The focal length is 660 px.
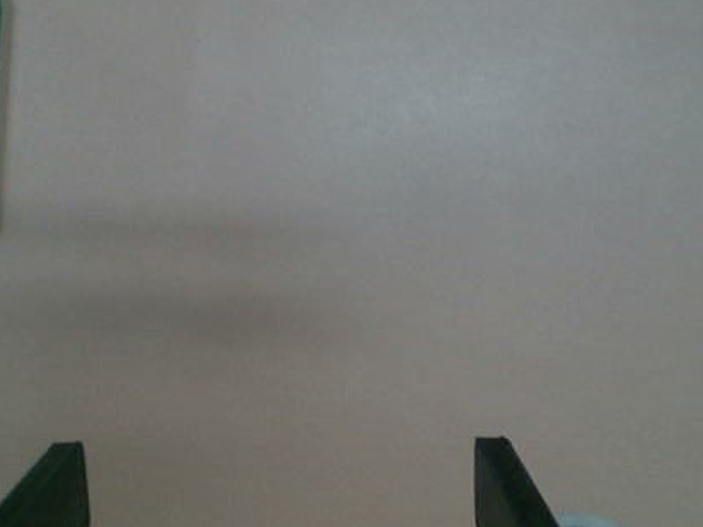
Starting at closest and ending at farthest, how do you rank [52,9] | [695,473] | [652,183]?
[52,9] < [652,183] < [695,473]

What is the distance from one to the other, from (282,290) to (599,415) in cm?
33.6

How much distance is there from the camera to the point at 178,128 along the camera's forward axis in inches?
23.87

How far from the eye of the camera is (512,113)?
24.17 inches

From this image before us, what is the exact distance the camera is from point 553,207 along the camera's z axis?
63.2 cm

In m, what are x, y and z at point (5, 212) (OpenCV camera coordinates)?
(-0.331, -0.049, 0.615)

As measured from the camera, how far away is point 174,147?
60.9 centimetres

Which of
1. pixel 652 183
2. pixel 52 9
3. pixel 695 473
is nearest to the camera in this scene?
pixel 52 9

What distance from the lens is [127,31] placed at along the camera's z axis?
58.8 cm

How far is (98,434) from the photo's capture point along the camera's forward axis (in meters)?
0.659

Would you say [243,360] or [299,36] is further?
[243,360]

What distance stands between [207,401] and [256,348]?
0.240 feet

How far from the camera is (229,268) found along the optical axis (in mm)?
632

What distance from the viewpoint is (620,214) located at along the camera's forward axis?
0.635 metres

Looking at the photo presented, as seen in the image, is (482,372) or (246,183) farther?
(482,372)

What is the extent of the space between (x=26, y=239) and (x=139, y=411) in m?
0.201

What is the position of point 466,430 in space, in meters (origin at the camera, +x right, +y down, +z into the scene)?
(0.113, 0.163, 0.670)

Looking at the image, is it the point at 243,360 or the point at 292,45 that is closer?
the point at 292,45

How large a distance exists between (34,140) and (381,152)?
1.075 feet

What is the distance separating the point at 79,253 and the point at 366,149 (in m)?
0.292

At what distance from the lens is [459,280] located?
64.2 cm

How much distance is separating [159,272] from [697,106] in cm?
53.2

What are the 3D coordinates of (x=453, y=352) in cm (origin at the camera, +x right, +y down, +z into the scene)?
(9.8, 8.5, 65.5)
